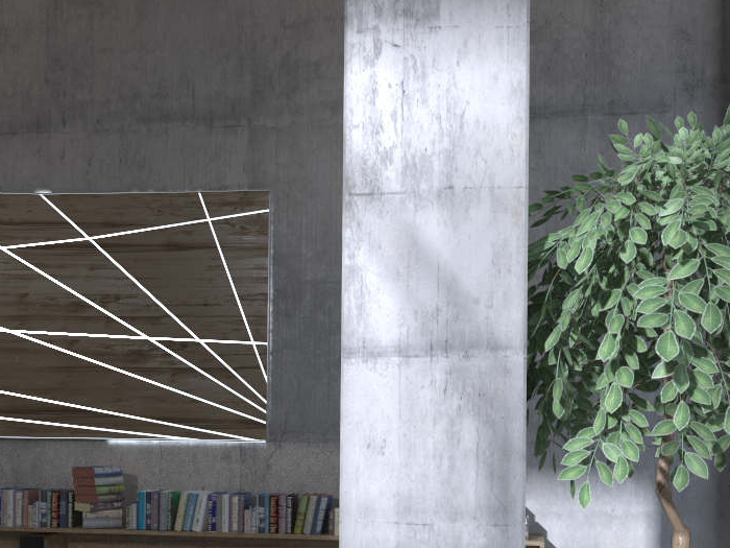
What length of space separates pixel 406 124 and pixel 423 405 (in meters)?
0.62

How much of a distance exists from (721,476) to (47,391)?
403 cm

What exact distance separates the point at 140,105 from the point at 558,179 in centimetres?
260

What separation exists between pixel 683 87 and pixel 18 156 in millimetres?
4063

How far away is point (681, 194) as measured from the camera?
2.00 metres

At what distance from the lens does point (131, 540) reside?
5484mm

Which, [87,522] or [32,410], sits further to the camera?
[32,410]

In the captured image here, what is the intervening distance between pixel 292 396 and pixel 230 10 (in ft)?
7.83

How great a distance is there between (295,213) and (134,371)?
1.38m

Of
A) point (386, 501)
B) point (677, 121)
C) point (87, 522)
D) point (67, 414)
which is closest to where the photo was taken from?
point (386, 501)

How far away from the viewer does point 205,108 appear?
5844 millimetres

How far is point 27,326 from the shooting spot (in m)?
5.71

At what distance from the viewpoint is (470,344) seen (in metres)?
1.98

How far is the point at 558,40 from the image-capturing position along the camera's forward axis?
18.3ft

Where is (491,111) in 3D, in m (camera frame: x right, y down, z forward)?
(0.28, -0.35, 2.05)

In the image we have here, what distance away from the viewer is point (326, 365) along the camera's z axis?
548 centimetres

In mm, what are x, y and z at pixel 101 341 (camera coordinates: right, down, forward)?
(-1618, 420, 5660)

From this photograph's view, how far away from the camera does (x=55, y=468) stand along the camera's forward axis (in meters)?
5.64

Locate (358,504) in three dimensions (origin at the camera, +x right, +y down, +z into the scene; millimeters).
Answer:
(-16, 504, 1963)

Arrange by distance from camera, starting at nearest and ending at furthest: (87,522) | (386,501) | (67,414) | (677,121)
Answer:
(386,501), (677,121), (87,522), (67,414)

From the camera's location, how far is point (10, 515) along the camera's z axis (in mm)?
5346

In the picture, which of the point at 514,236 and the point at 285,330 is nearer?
the point at 514,236

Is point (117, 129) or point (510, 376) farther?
point (117, 129)
